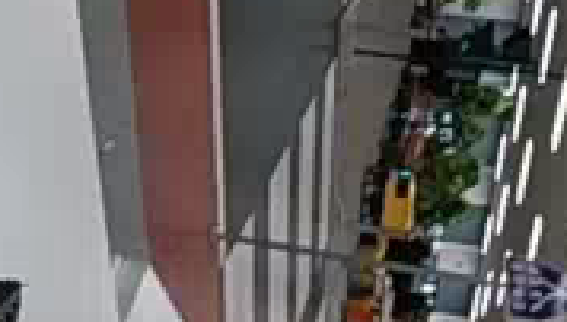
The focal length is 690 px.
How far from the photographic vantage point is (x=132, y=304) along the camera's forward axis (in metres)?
2.466

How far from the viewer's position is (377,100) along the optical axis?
10.280 metres

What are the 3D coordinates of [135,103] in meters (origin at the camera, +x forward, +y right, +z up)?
(3.090, -0.661, 0.261)

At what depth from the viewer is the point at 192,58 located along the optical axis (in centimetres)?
342.7

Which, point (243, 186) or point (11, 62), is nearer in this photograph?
point (11, 62)

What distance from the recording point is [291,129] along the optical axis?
212.29 inches

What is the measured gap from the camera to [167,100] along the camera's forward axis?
129.88 inches

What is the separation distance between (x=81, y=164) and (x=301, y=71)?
4.878 metres

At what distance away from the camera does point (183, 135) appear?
11.484 ft

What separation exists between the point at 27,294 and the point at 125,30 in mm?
2392

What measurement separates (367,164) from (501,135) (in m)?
3.986

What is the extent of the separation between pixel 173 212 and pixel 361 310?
6.059 metres

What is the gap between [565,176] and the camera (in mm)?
8382

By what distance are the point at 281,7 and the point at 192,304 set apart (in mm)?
2043

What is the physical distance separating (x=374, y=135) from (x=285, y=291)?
4.806 metres

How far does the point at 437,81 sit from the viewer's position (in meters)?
12.844

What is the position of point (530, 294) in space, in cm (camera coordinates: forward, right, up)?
(341.5, 121.1, -65.2)

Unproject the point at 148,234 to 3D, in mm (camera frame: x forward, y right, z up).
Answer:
(3366, -648, -346)

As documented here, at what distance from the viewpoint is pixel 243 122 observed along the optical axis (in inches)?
166.05
